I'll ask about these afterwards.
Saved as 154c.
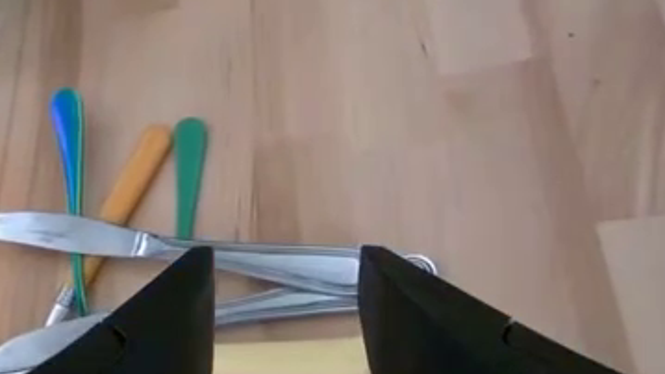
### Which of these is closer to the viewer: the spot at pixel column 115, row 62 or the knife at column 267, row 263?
the knife at column 267, row 263

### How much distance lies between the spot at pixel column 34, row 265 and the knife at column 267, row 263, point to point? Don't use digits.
five inches

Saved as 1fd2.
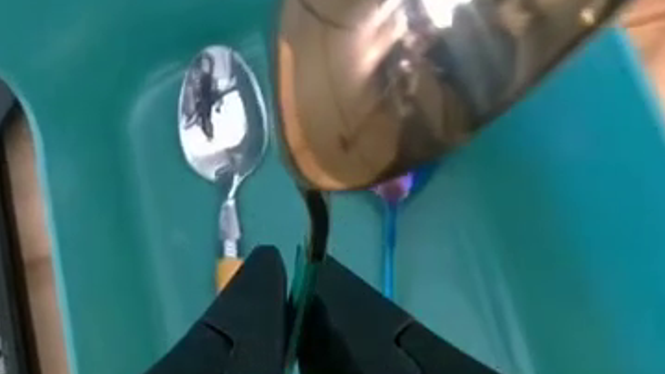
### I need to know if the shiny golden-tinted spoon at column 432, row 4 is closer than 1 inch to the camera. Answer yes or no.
no

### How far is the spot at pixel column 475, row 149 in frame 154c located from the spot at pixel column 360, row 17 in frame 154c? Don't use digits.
four inches

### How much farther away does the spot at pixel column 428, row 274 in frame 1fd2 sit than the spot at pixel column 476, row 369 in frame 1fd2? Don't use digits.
eight inches

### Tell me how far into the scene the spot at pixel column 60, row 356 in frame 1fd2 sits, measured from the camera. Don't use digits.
ten inches

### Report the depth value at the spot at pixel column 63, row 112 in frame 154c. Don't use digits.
twelve inches

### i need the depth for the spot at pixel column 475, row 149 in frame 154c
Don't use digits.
eleven inches

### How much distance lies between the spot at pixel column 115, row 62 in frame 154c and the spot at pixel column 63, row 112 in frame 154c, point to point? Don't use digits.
two inches

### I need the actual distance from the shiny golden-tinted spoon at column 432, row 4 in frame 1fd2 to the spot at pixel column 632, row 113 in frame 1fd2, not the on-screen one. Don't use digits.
five inches

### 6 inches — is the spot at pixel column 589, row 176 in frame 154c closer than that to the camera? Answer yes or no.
no

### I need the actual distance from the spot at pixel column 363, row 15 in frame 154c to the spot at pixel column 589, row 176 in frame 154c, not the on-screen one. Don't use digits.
five inches

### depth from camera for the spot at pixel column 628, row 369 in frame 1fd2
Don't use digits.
eight inches

